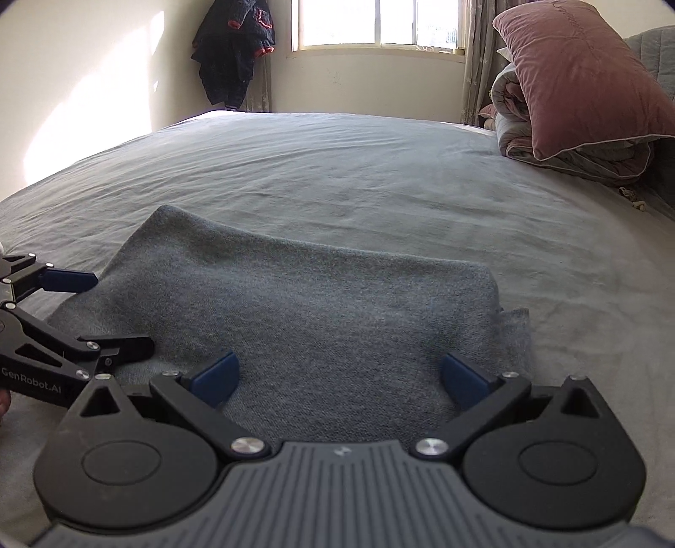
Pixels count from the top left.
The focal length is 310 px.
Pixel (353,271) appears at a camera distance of 21.7 cm.
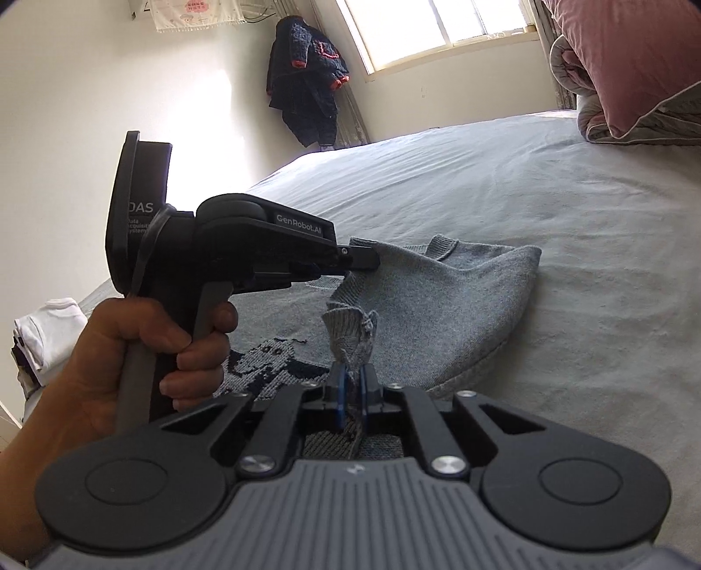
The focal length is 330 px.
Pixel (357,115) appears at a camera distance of 244.4 cm.
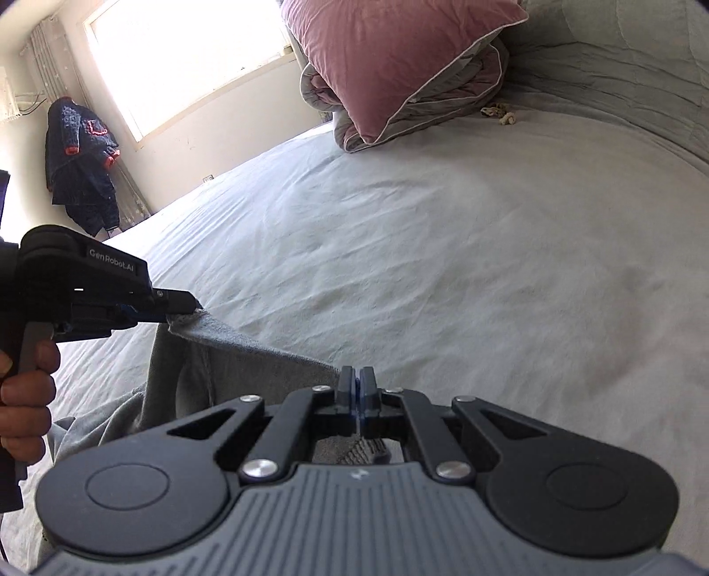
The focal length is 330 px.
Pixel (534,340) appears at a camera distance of 21.2 cm.
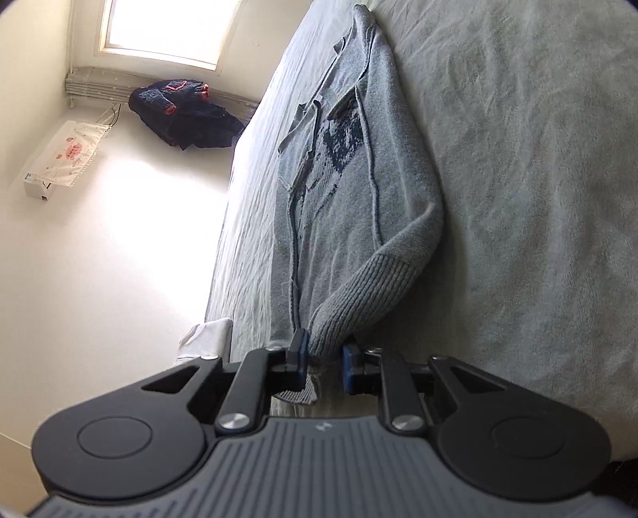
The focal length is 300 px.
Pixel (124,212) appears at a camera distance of 194.5 cm.
